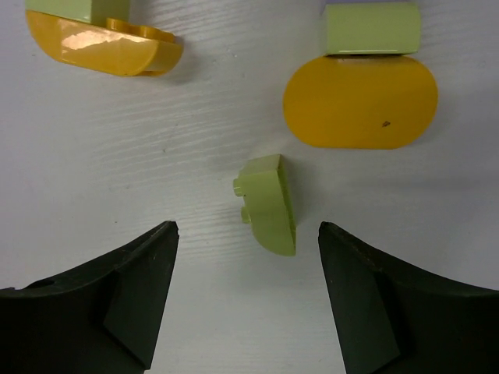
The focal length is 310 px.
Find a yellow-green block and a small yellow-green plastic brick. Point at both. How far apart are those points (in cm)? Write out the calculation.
Yellow-green block: at (372, 28), depth ≈ 10.8 cm
Small yellow-green plastic brick: at (269, 204), depth ≈ 14.9 cm
Difference in the image plane ≈ 7.3 cm
Depth difference = 14.9 − 10.8 = 4.1 cm
Distance = √(difference in the image plane² + depth difference²) = √(7.3² + 4.1²) = 8.4 cm
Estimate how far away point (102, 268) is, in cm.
8.8
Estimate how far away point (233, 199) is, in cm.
18.4
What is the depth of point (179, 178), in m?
0.185
